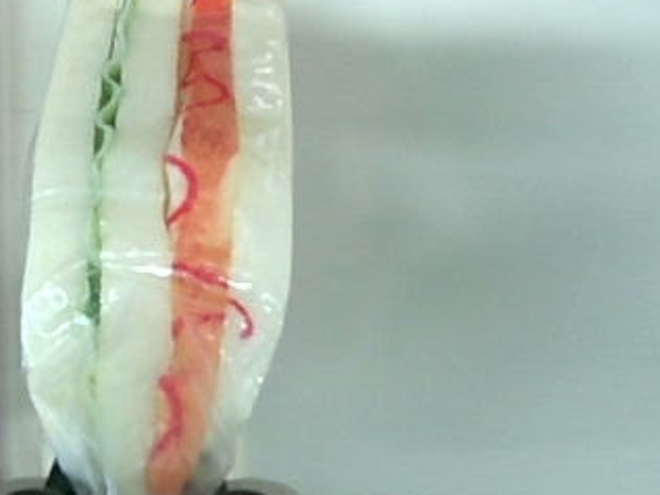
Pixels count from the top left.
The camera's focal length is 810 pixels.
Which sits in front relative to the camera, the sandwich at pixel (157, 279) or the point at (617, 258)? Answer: The sandwich at pixel (157, 279) is nearer the lens.
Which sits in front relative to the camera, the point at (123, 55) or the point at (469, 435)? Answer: The point at (123, 55) is nearer the lens.
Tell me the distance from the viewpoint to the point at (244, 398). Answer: Roughly 4.9 inches.
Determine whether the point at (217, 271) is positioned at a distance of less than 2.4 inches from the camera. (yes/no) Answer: no
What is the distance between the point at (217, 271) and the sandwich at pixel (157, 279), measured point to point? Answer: About 0.4 inches apart.
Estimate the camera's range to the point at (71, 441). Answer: It's about 4.7 inches away.
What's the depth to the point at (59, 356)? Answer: That's 4.7 inches.
